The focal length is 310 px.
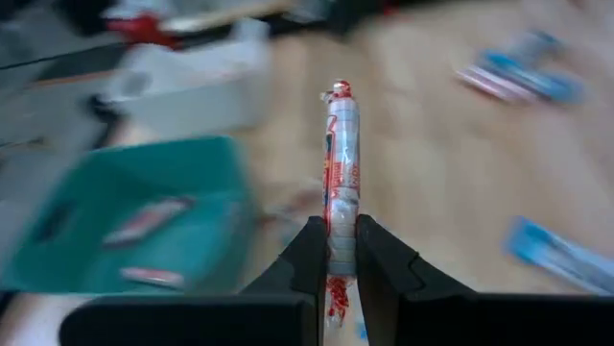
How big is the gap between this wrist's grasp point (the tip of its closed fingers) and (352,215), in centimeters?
1.1

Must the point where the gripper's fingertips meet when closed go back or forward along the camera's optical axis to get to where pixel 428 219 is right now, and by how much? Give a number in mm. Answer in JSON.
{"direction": "forward", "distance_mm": 166}

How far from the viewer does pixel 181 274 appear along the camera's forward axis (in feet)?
0.975

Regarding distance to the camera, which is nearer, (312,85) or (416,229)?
(416,229)

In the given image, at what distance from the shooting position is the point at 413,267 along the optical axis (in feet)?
0.226

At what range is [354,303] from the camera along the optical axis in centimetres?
24.7

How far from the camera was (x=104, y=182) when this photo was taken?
1.118ft

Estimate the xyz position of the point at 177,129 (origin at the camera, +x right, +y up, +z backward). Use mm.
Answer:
(-180, 63, -422)

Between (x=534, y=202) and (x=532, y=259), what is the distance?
0.181 feet

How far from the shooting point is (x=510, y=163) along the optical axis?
0.945ft

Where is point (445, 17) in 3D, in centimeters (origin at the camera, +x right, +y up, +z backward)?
(20.2, 23.4, -45.7)

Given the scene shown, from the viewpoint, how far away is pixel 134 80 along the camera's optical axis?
0.444 meters

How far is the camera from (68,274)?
0.300m

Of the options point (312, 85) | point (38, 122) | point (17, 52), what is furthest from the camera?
point (17, 52)

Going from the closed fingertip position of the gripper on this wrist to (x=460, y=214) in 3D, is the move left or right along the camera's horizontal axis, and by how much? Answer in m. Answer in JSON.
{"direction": "right", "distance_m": 0.122}

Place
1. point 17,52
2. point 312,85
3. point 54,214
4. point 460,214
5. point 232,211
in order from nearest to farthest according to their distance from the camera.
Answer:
point 232,211 → point 460,214 → point 54,214 → point 312,85 → point 17,52

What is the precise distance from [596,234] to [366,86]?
0.275 metres

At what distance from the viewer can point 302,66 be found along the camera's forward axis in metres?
0.471

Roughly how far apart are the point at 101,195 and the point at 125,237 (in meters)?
0.057

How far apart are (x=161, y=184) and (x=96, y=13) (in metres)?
3.717

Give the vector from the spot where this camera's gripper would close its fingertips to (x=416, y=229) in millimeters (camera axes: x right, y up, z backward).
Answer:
(84, -28, -163)

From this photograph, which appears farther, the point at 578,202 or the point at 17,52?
the point at 17,52

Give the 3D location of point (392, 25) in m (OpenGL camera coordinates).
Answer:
(0.129, 0.233, -0.480)

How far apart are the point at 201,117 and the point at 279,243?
0.207 metres

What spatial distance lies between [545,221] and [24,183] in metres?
2.633

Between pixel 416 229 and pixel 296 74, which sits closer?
pixel 416 229

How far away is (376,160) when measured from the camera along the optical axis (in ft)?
1.081
